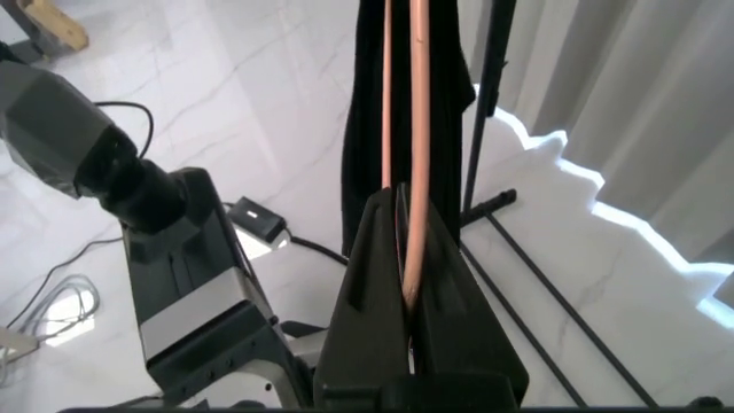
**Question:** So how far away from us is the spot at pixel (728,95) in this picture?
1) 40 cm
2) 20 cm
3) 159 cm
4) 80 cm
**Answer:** 4)

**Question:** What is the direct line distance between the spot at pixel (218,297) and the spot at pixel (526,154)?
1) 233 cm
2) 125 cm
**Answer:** 2)

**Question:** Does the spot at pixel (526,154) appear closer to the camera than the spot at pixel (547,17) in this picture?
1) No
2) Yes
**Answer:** 1)

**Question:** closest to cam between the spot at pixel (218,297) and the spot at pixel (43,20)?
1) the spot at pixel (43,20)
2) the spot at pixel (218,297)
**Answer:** 2)

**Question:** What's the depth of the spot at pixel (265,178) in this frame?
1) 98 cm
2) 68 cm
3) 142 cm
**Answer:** 3)

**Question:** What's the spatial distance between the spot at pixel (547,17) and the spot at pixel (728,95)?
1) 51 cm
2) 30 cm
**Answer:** 1)

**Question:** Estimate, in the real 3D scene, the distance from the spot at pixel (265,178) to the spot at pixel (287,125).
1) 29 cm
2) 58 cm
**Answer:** 1)

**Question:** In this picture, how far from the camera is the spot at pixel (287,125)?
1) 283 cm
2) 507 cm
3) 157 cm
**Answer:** 3)

